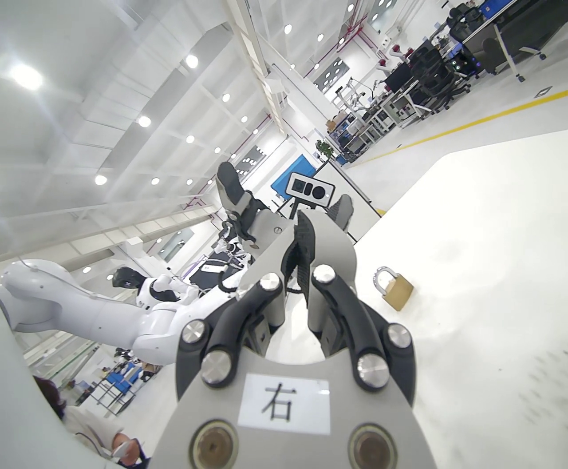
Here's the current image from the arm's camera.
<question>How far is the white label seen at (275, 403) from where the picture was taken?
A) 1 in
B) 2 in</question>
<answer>B) 2 in</answer>
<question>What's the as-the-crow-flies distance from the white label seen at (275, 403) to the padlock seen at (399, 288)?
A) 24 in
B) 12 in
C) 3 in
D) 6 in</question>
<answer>B) 12 in</answer>
